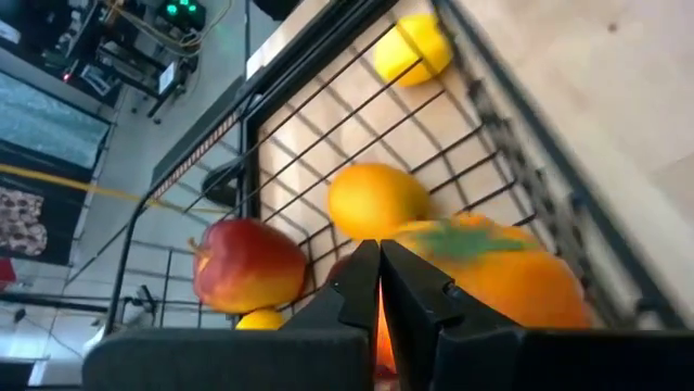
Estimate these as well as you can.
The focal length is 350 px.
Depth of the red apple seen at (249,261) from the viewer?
24.0 cm
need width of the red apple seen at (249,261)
8.0 cm
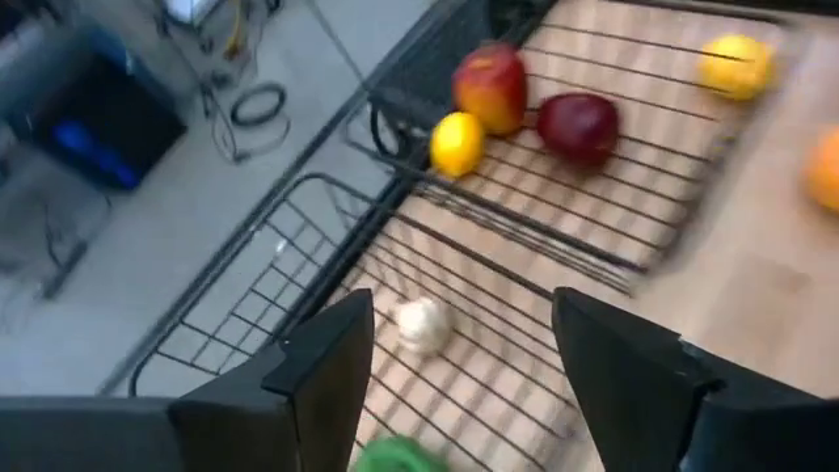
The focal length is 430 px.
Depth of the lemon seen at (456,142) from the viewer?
42.1 cm
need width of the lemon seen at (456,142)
5.4 cm
